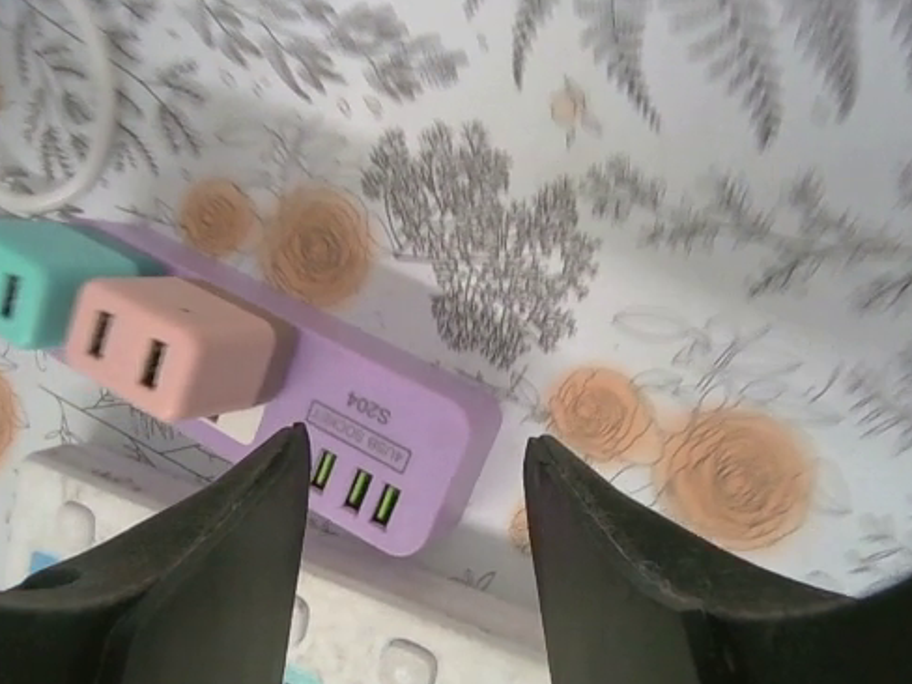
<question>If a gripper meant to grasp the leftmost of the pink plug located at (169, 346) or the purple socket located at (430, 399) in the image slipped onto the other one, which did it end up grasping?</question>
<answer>the purple socket</answer>
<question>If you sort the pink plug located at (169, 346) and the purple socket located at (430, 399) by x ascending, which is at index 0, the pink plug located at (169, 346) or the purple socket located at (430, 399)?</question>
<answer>the pink plug</answer>
